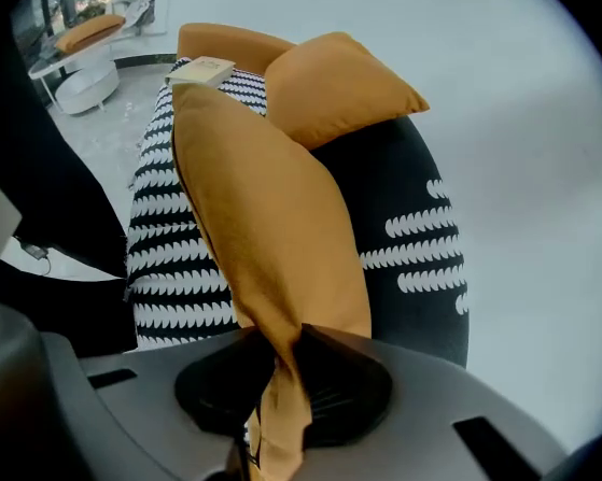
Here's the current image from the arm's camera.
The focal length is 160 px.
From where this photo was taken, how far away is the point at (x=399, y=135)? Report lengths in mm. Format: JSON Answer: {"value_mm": 363}
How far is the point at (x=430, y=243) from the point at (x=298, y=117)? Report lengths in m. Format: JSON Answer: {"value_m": 0.413}
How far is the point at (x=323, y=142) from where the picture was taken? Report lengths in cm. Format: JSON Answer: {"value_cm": 36.2}
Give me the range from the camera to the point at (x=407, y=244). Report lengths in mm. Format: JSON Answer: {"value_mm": 364}
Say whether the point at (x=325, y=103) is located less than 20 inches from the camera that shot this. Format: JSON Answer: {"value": true}
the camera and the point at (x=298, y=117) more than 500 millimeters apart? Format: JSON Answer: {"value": false}
